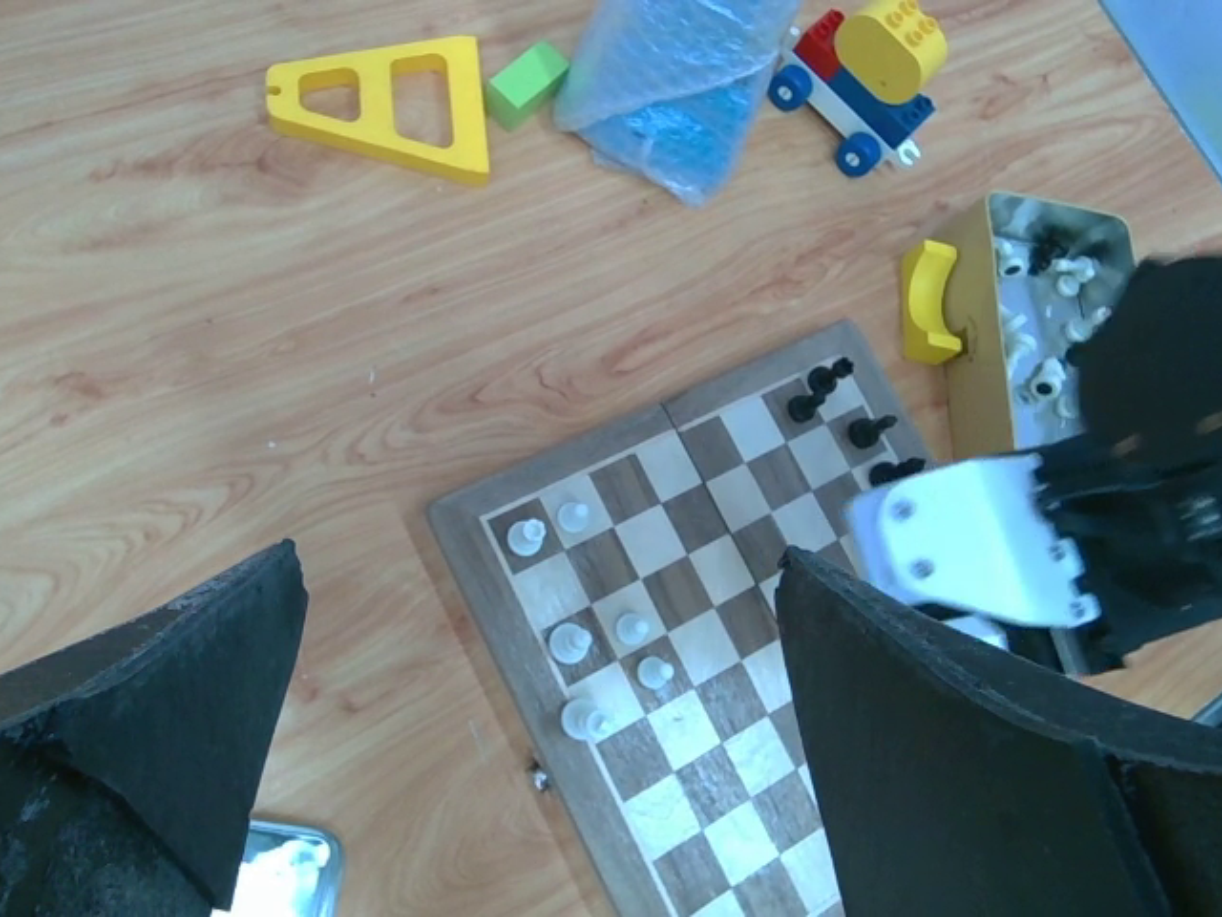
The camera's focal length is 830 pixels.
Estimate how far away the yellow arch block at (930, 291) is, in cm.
54.9
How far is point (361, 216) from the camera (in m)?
0.473
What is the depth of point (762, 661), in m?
0.434
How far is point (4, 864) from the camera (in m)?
0.066
